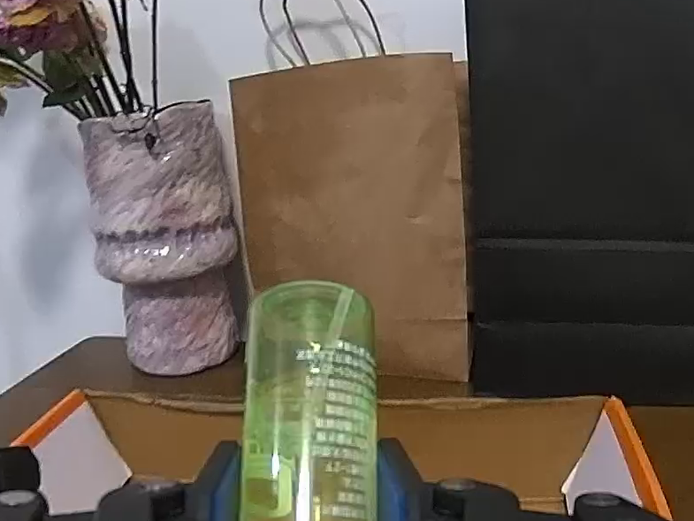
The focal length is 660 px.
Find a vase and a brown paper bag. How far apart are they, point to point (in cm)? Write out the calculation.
Vase: pixel (156, 174), depth ≈ 53.9 cm
Brown paper bag: pixel (347, 149), depth ≈ 54.2 cm
Offset in the image plane ≈ 16.3 cm
Depth offset = 54.2 - 53.9 = 0.3 cm
Distance = √(offset in the image plane² + depth offset²) = √(16.3² + 0.3²) = 16.3 cm
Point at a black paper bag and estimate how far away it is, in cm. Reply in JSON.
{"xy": [632, 102], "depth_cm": 41.2}
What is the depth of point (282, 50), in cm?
59.0
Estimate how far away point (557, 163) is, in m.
0.44
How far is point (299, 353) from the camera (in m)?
0.14
